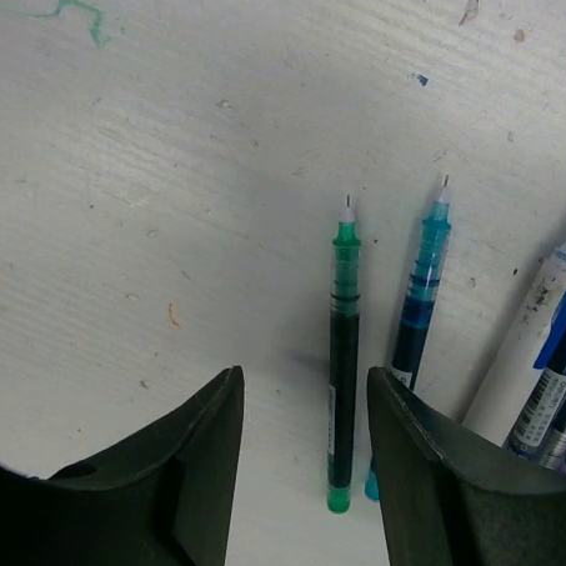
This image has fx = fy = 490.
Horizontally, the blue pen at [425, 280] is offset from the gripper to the right.
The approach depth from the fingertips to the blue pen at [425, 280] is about 20 mm.
